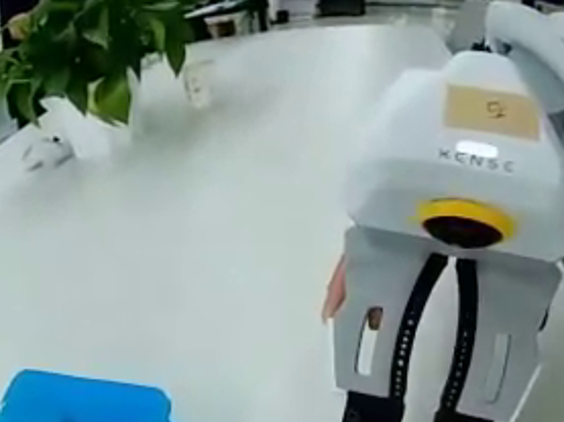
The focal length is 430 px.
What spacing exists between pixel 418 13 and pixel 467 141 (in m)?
6.706

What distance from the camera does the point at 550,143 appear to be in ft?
0.309

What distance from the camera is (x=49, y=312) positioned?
1.171 feet

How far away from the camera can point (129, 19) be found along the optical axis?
1.796ft

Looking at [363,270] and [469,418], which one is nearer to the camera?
[469,418]

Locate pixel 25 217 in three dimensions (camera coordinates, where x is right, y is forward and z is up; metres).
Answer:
(-0.381, 0.552, 0.009)

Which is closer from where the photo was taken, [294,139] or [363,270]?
[363,270]

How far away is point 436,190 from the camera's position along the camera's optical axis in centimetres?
10.3

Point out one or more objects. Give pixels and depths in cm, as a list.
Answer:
- potted plant (100, 25): 49.3 cm

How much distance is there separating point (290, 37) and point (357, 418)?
1.514m

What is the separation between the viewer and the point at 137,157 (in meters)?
0.639

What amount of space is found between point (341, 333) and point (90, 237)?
38.4 cm

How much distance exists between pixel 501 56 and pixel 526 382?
11.4cm

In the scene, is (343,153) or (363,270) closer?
(363,270)

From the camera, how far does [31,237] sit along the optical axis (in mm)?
493

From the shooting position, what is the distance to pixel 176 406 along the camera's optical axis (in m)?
0.251

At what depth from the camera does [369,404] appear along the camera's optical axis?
0.482 ft

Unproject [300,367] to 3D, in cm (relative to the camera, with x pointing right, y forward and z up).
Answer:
(0.9, 26.2, -9.9)
